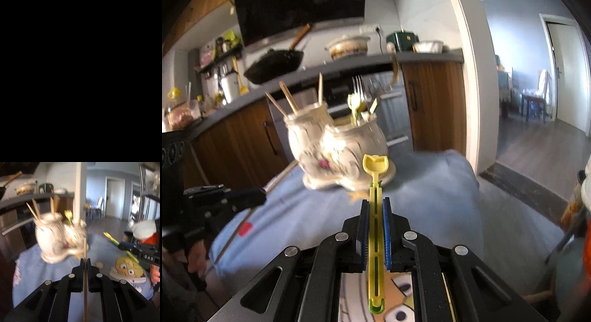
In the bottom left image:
(1) In the actual world, the point at 31,260 is how far from the blue cartoon-print desk cloth located at 39,272?
A) 11.2 cm B) 3.6 cm C) 5.2 cm D) 7.7 cm
Solution: D
(2) From the ceramic utensil holder located at 61,241, how far is the slim wooden chopstick located at 85,248?
A) 5.3 cm B) 8.9 cm
Solution: B
(3) Tell me which of the ceramic utensil holder located at 61,241 and the slim wooden chopstick located at 85,248 sits nearer to the lens.
A) the slim wooden chopstick B) the ceramic utensil holder
Solution: A
